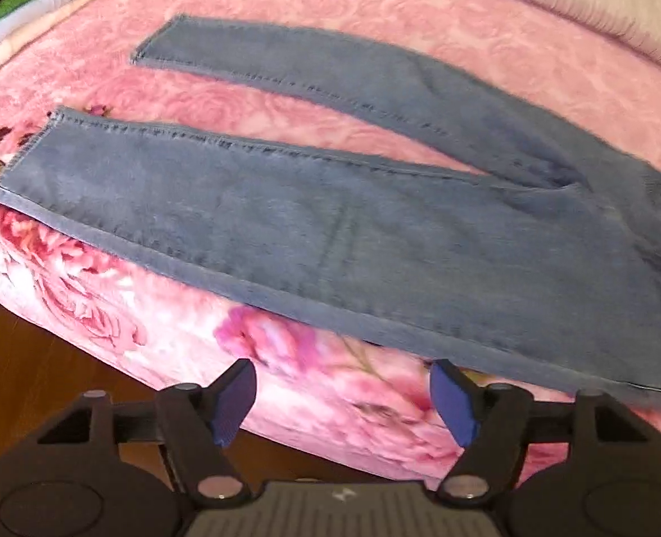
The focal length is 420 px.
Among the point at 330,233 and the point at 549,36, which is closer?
the point at 330,233

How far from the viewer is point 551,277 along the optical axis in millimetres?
395

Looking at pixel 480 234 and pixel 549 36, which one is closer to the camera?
pixel 480 234

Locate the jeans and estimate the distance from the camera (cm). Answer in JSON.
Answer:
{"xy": [352, 233], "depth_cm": 40.5}

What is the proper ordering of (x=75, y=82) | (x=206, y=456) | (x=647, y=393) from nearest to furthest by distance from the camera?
(x=206, y=456) → (x=647, y=393) → (x=75, y=82)

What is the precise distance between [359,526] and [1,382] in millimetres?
1122

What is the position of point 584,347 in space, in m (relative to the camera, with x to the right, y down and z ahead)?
(0.253, 0.080, 0.361)

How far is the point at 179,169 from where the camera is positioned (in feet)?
1.41

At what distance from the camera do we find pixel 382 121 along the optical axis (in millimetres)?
501

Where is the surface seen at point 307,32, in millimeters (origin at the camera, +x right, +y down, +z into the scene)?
(-41, -374, 593)

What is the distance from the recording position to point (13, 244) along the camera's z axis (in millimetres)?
387

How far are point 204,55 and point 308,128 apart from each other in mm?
228

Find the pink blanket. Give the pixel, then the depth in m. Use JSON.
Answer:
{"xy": [408, 8], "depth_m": 0.679}

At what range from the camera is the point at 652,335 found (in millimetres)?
359

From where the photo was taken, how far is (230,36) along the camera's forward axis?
57.9cm

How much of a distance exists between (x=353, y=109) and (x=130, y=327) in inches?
14.67

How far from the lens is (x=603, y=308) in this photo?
0.38m

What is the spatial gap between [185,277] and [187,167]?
0.13 metres

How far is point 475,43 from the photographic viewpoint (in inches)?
25.52
